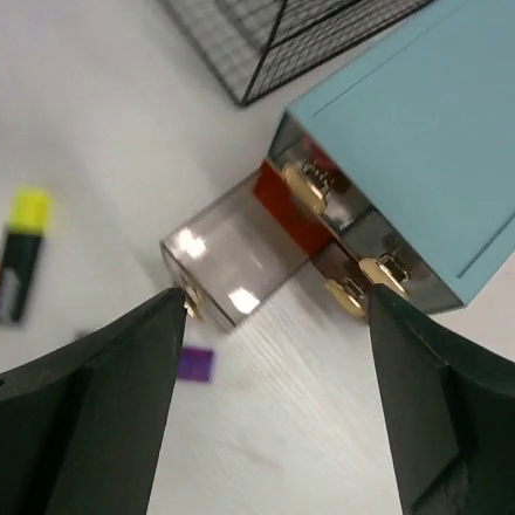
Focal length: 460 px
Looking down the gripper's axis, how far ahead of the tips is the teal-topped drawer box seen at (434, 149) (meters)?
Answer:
Approx. 0.154 meters.
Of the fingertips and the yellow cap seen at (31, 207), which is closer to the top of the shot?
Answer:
The yellow cap seen at (31, 207).
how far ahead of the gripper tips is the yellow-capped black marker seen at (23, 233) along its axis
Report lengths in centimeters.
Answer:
Approx. 14.4 centimeters.
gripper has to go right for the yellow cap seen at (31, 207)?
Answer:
No.
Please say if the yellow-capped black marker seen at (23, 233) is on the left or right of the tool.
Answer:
Left.
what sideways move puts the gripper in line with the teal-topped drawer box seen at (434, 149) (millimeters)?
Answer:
Right: 98 millimeters.
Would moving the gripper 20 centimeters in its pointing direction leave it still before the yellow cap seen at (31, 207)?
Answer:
No.
